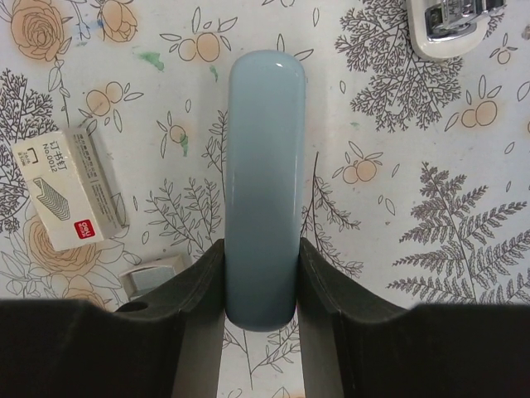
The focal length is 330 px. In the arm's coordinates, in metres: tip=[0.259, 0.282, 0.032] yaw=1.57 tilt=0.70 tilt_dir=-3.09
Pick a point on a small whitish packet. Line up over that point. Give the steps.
Small whitish packet: at (58, 162)
Going straight down, the gripper lands at: (262, 244)
Gap right in the picture ≈ -0.093 m
Gap up in the picture ≈ 0.037 m
Picture right, in the arm's axes = (cos(yaw), sin(yaw)) = (cos(1.57), sin(1.57)) = (0.001, 1.000)
Picture up, in the arm's axes = (-sin(yaw), cos(yaw)) = (-1.000, 0.001)
Move = gap right × picture right + gap up × picture up = -0.093 × (0.001, 1.000) + 0.037 × (-1.000, 0.001) = (-0.037, -0.093) m
Target = tip + move = (0.259, 0.282) + (-0.037, -0.093) = (0.222, 0.189) m
Length of the move = √((-0.037)² + (-0.093)²) = 0.100 m
Lined up to begin with (within 0.02 m)? 0.100 ≥ 0.02, so no
